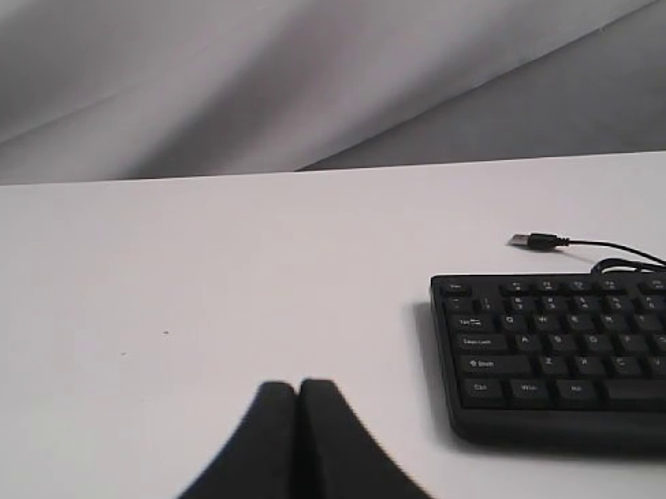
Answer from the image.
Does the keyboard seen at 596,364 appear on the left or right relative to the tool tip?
Confirmed: right.
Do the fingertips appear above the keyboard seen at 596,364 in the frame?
No.
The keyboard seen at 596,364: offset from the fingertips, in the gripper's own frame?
You'd move 16.2 cm to the right, 10.0 cm down and 22.4 cm forward.
